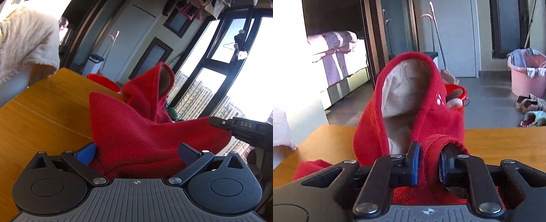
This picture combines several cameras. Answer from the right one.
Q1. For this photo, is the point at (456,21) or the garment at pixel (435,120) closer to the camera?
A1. the garment at pixel (435,120)

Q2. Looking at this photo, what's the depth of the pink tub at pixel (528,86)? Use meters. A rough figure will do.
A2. approximately 1.6 m

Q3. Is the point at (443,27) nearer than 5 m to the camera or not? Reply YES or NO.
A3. YES

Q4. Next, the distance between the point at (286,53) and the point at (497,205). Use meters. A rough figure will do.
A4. approximately 0.9 m

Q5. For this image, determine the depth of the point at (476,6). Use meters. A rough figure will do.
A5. approximately 2.0 m

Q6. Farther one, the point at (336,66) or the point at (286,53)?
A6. the point at (336,66)

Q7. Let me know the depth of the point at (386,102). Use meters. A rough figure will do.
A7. approximately 0.4 m

